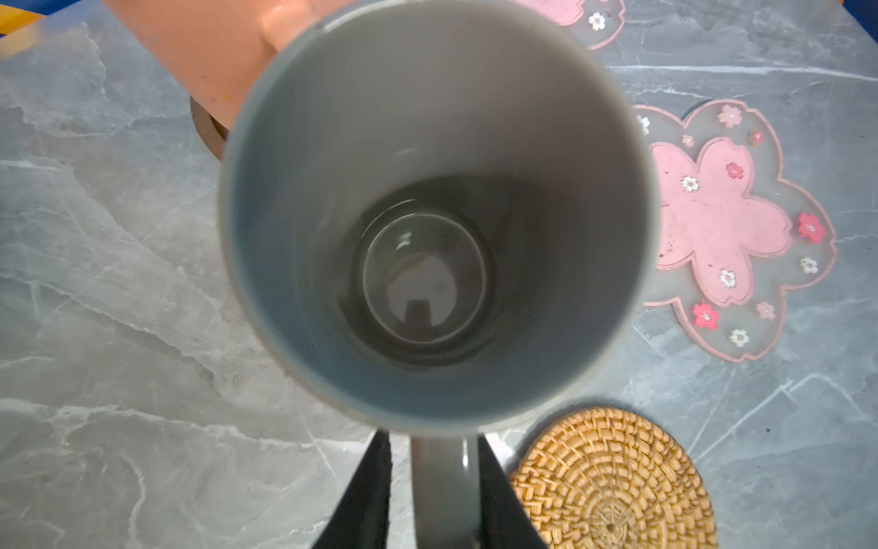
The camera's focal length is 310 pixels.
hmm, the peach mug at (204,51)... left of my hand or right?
Left.
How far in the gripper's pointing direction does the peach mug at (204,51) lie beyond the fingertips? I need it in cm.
About 6.0 centimetres.
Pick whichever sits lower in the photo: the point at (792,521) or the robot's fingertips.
The point at (792,521).
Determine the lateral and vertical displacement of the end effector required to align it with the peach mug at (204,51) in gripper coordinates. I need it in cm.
7.2 centimetres to the left; 10.2 centimetres up.
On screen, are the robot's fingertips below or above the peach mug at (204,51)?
Below.
